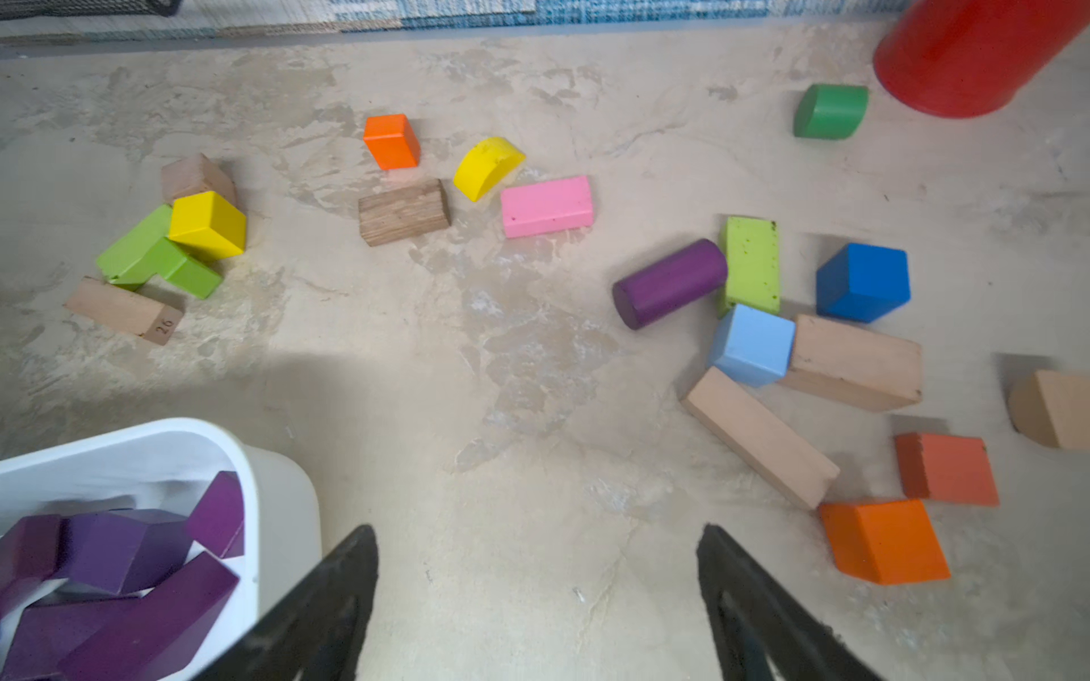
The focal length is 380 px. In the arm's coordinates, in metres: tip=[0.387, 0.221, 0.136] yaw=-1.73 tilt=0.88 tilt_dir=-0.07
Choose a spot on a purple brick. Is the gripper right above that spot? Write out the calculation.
Purple brick: pixel (213, 523)
Going straight down, the gripper lands at: (562, 535)
Gap right in the picture ≈ -0.183 m
Gap up in the picture ≈ 0.003 m
Picture right, in the arm's axes = (cos(yaw), sin(yaw)) = (cos(-1.73), sin(-1.73)) = (-0.159, -0.987)
Picture up, in the arm's axes = (-sin(yaw), cos(yaw)) = (0.987, -0.159)
Move = gap right × picture right + gap up × picture up = -0.183 × (-0.159, -0.987) + 0.003 × (0.987, -0.159) = (0.032, 0.180) m
Goal = tip + move = (0.387, 0.221) + (0.032, 0.180) = (0.419, 0.401) m
Length of the move = √(0.032² + 0.180²) = 0.183 m
Lined up (within 0.02 m)? 0.183 ≥ 0.02, so no
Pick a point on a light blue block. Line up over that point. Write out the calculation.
Light blue block: pixel (755, 336)
Going straight down, the gripper lands at: (562, 535)
Gap right in the picture ≈ 0.102 m
Gap up in the picture ≈ 0.090 m
Picture right, in the arm's axes = (cos(yaw), sin(yaw)) = (cos(-1.73), sin(-1.73)) = (-0.159, -0.987)
Picture up, in the arm's axes = (-sin(yaw), cos(yaw)) = (0.987, -0.159)
Move = gap right × picture right + gap up × picture up = 0.102 × (-0.159, -0.987) + 0.090 × (0.987, -0.159) = (0.073, -0.115) m
Goal = tip + move = (0.387, 0.221) + (0.073, -0.115) = (0.460, 0.106) m
Length of the move = √(0.073² + (-0.115)²) = 0.136 m
Lined up to begin with (within 0.02 m)? 0.136 ≥ 0.02, so no
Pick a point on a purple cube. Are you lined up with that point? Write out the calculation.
Purple cube: pixel (122, 549)
Going straight down, the gripper lands at: (562, 535)
Gap right in the picture ≈ -0.224 m
Gap up in the picture ≈ -0.009 m
Picture right, in the arm's axes = (cos(yaw), sin(yaw)) = (cos(-1.73), sin(-1.73)) = (-0.159, -0.987)
Picture up, in the arm's axes = (-sin(yaw), cos(yaw)) = (0.987, -0.159)
Move = gap right × picture right + gap up × picture up = -0.224 × (-0.159, -0.987) + (-0.009) × (0.987, -0.159) = (0.027, 0.223) m
Goal = tip + move = (0.387, 0.221) + (0.027, 0.223) = (0.414, 0.444) m
Length of the move = √(0.027² + 0.223²) = 0.225 m
Lined up (within 0.02 m)? 0.225 ≥ 0.02, so no
